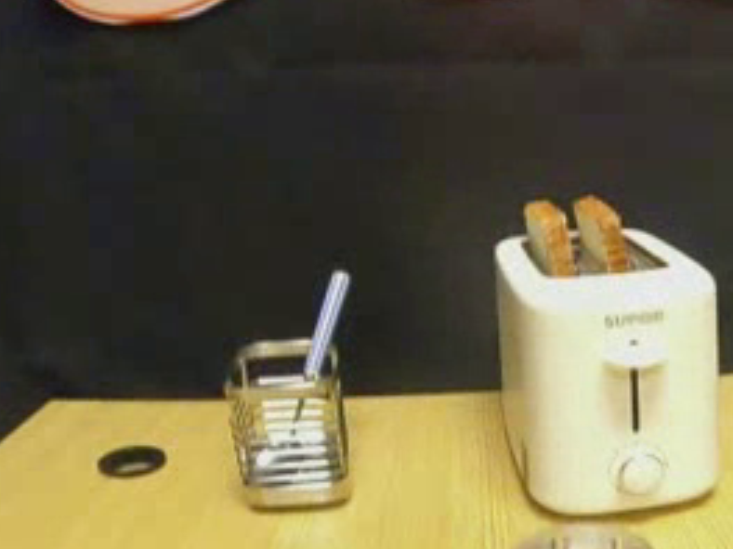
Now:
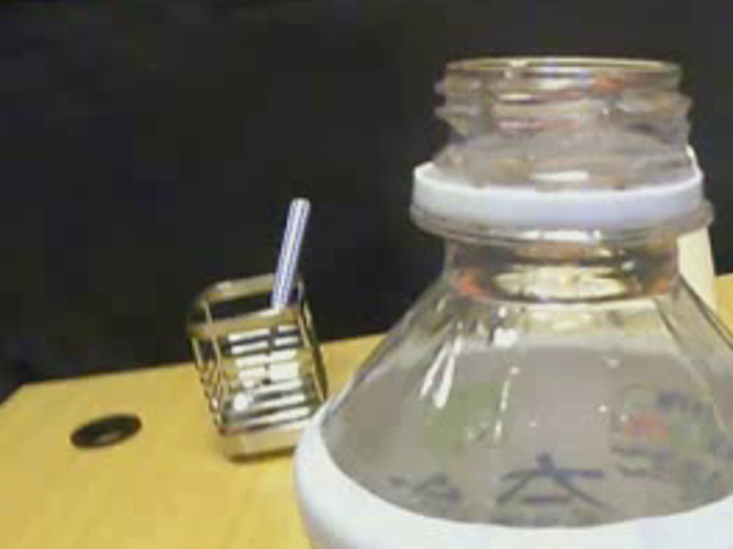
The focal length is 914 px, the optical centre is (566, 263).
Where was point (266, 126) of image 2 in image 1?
[311, 181]
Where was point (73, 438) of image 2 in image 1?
[100, 464]
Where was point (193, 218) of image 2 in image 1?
[233, 258]
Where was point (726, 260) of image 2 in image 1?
[731, 362]
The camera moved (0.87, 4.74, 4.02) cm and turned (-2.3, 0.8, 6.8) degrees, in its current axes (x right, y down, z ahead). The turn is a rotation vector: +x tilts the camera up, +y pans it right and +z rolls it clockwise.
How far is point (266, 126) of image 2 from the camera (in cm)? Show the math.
Match in image 1: (311, 181)
Lens distortion: too large to triangulate
Estimated depth ≈ 72.0 cm
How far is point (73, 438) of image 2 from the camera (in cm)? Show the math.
Match in image 1: (100, 464)
Lens distortion: too large to triangulate
Estimated depth ≈ 58.5 cm
